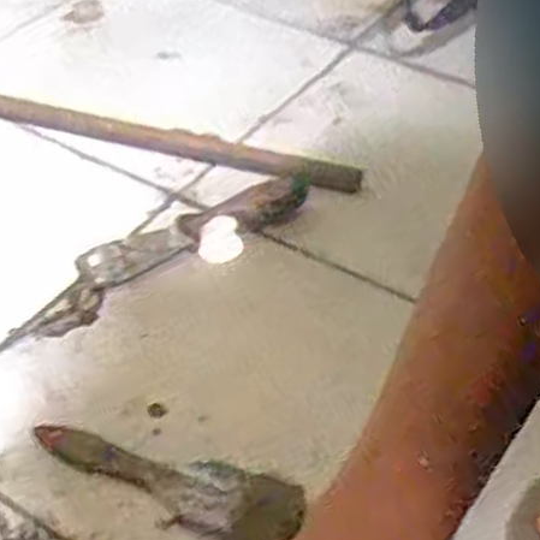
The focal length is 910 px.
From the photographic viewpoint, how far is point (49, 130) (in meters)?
0.83

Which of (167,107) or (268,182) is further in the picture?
(167,107)

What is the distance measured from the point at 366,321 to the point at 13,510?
278 millimetres

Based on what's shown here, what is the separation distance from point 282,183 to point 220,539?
12.93 inches

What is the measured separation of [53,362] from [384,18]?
578 millimetres

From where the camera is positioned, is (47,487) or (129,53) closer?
(47,487)

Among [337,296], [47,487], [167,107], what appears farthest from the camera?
[167,107]

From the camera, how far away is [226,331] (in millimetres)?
663

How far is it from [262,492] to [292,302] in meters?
0.18

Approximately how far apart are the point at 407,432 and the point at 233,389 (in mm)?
250

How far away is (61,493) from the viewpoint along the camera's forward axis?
54.4cm

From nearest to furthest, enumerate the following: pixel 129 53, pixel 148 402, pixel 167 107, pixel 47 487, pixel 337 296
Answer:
pixel 47 487
pixel 148 402
pixel 337 296
pixel 129 53
pixel 167 107

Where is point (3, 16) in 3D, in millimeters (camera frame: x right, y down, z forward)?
(-328, -310, 1127)

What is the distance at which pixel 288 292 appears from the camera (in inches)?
27.20

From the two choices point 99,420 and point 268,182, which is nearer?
point 99,420

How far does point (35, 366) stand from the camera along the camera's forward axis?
61.6cm

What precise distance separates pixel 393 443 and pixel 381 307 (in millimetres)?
296

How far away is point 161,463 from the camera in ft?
1.84

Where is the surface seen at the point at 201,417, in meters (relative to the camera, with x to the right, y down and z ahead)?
(-0.045, 0.098, 0.594)

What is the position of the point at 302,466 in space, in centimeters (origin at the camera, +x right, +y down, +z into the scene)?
(2.0, 12.2, 56.0)

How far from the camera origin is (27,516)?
0.53m

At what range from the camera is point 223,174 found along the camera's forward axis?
0.78 m

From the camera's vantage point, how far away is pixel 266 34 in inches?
45.29
